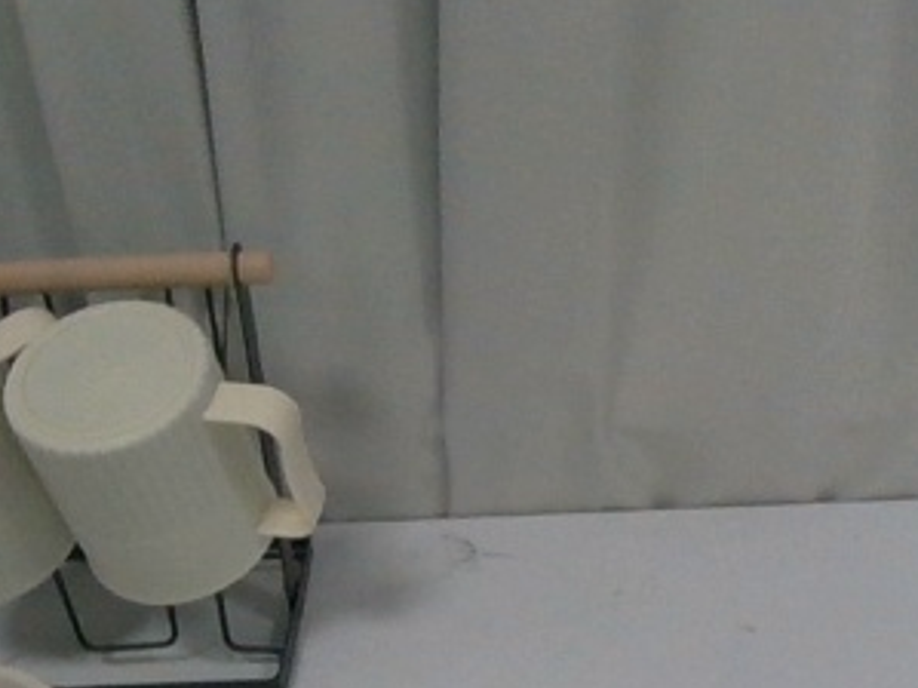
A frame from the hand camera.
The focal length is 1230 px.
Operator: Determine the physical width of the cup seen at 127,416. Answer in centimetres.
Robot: ~8.4 centimetres.
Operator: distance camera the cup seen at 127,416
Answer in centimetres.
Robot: ~42.0 centimetres.
